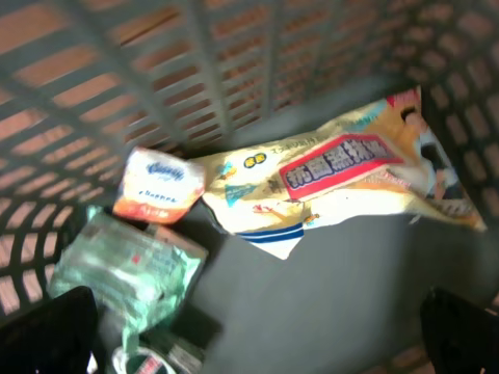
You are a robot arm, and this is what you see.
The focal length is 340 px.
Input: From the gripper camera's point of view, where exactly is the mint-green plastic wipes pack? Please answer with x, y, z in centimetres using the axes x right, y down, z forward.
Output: [-8.6, 5.6, 24.2]
